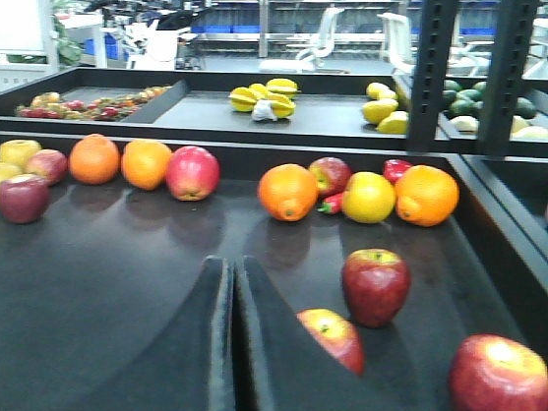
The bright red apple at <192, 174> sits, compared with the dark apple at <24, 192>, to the right in the photo.
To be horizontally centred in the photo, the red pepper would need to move left.
